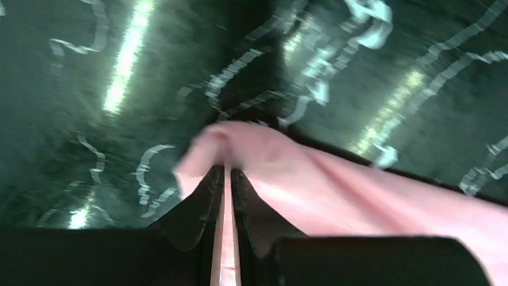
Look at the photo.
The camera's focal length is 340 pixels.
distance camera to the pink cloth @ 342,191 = 15.7 centimeters
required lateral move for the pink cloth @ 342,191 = Right
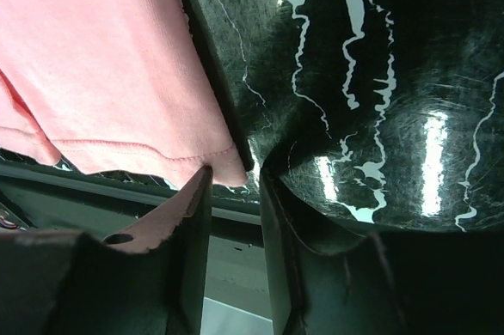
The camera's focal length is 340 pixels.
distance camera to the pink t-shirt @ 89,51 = 13.3 centimeters
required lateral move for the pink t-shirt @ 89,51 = Left
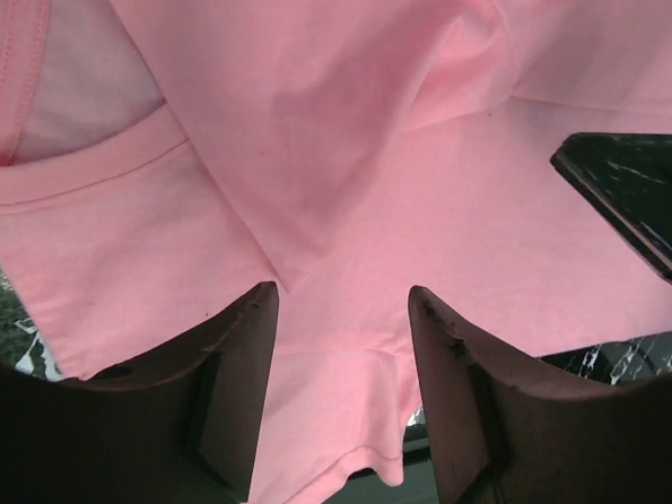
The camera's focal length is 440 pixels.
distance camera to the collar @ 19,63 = 14.5 centimeters
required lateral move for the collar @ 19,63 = Left
